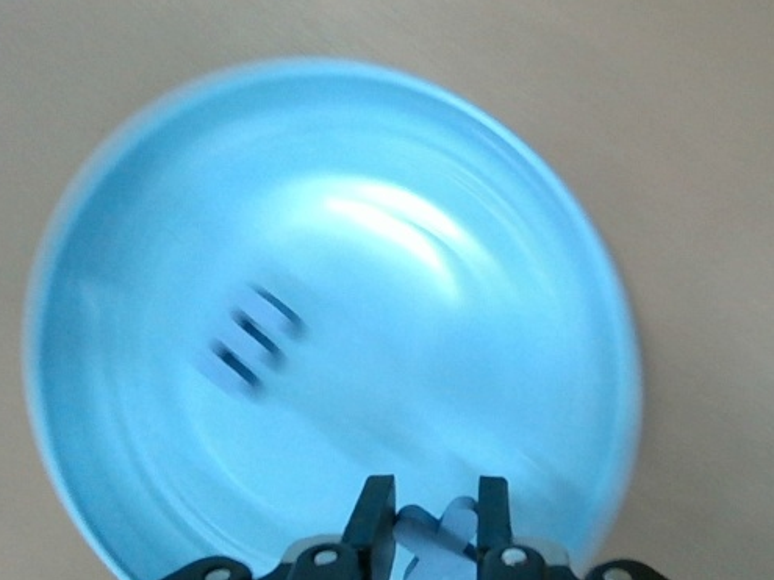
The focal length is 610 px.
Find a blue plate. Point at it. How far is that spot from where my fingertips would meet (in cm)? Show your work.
Where the fingertips would meet: at (434, 534), depth: about 16.4 cm
Blue plate: at (313, 282), depth: about 20.5 cm
Ahead = object depth - fingertip depth = 20.5 - 16.4 = 4.1 cm
Right of the fingertips: about -4.4 cm
Down from the fingertips: about -7.0 cm
Total distance = sqrt(ahead^2 + right^2 + down^2) = sqrt(4.1^2 + (-4.4)^2 + (-7.0)^2) = 9.2 cm
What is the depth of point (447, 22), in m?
0.200
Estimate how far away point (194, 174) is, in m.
0.198
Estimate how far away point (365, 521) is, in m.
0.136
